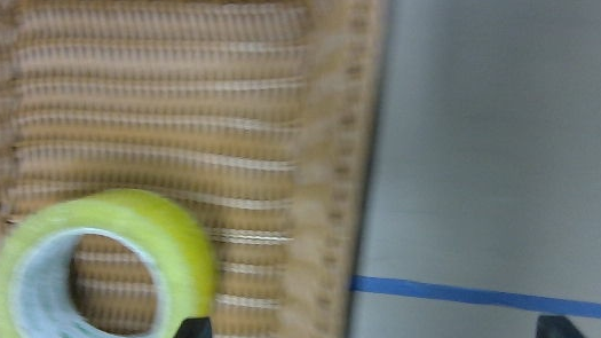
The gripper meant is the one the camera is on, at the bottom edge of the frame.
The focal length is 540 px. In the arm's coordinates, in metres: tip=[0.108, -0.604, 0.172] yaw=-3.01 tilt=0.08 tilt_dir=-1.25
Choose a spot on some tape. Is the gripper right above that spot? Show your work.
Tape: at (41, 332)
Going straight down, the gripper lands at: (364, 228)
Error right in the image ≈ -0.171 m
Error up in the image ≈ -0.045 m
Image right, in the arm's axes = (cos(yaw), sin(yaw)) = (cos(-3.01), sin(-3.01)) = (-0.991, -0.131)
Image up, in the arm's axes = (-sin(yaw), cos(yaw)) = (0.131, -0.991)
Move = error right × image right + error up × image up = -0.171 × (-0.991, -0.131) + (-0.045) × (0.131, -0.991) = (0.164, 0.067) m
New position = tip + move = (0.108, -0.604) + (0.164, 0.067) = (0.272, -0.537) m
Distance to move = √(0.164² + 0.067²) = 0.177 m
Lined up (within 0.02 m)? 0.177 ≥ 0.02, so no
